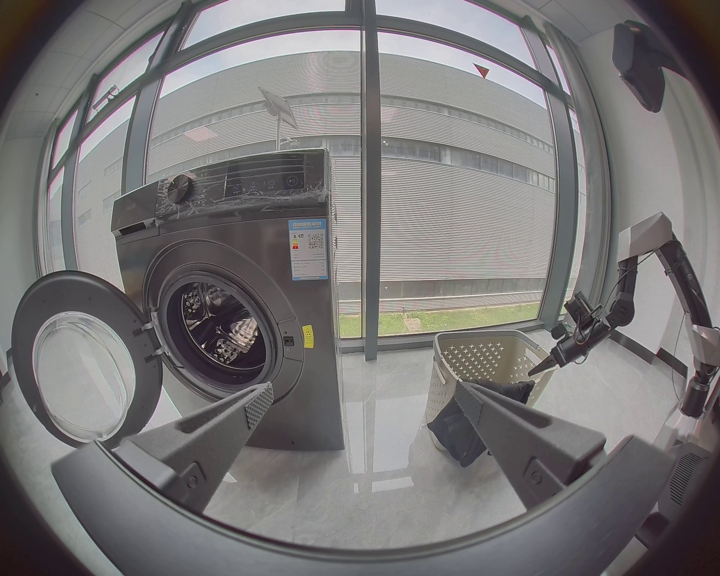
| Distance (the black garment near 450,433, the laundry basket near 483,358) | 37 centimetres |
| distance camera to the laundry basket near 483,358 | 65 centimetres |
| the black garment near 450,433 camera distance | 39 centimetres |
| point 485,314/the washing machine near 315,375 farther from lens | Point 485,314 |
